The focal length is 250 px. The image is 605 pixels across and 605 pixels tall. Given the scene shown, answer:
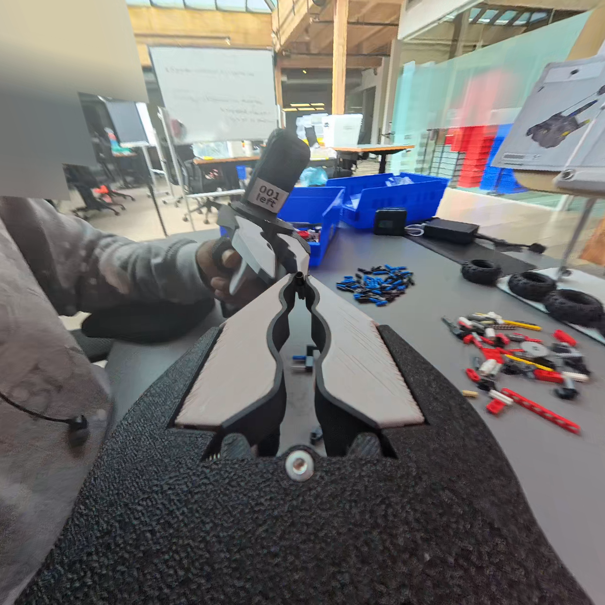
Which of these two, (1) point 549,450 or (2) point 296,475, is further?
(1) point 549,450

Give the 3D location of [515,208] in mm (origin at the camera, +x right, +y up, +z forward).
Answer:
(2746, 1208, 3270)

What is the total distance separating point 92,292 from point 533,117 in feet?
2.10

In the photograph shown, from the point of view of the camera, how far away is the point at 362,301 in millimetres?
389

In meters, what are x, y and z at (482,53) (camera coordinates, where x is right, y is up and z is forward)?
(2.578, 3.568, 3.641)

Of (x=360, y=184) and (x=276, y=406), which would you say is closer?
(x=276, y=406)

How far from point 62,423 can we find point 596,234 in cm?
293.1

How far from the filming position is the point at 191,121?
6.682 ft

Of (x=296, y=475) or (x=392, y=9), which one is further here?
(x=392, y=9)

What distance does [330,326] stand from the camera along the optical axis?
0.10 m

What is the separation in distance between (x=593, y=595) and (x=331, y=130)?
16.220 ft

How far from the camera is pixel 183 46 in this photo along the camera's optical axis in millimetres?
1820

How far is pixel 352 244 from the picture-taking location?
59.4 cm

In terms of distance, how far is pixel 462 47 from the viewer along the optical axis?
12.817 feet

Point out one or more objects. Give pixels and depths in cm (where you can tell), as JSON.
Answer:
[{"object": "instruction booklet", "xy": [556, 114], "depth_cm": 32.1}, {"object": "grey table", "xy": [425, 327], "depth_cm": 33.5}, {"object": "thin black axle pin", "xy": [298, 282]}]

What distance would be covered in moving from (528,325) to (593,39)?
1.140ft

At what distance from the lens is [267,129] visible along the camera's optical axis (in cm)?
223.0

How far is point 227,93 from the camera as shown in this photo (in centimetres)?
202.2
